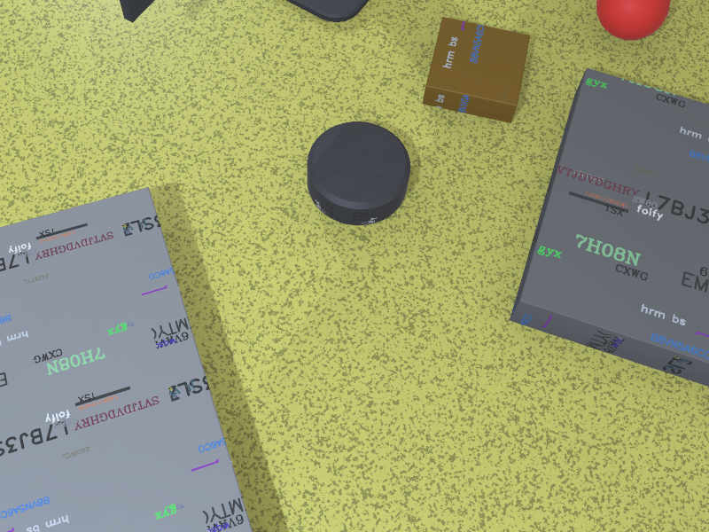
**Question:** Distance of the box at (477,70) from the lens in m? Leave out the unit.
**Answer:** 0.791

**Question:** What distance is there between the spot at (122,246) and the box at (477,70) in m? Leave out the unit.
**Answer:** 0.346

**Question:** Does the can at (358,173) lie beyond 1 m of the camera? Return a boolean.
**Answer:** False

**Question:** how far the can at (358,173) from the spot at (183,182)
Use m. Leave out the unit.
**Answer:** 0.151

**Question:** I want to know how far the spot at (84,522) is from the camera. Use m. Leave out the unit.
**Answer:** 0.572

